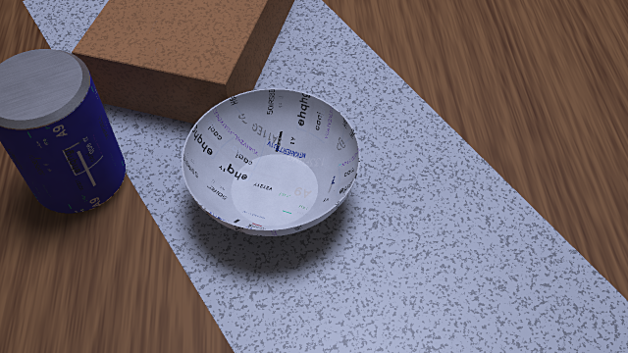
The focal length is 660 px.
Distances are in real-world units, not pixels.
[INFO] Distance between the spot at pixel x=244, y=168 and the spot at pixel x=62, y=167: 14 centimeters
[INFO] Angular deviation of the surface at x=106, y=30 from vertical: 90 degrees
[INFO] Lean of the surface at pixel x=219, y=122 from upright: 24 degrees
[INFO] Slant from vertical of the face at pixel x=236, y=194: 89 degrees
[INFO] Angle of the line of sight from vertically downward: 36 degrees
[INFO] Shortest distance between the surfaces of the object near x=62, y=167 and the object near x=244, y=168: 6 centimeters
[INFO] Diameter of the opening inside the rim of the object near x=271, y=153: 13 centimeters
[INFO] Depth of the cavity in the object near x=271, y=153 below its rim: 4 centimeters
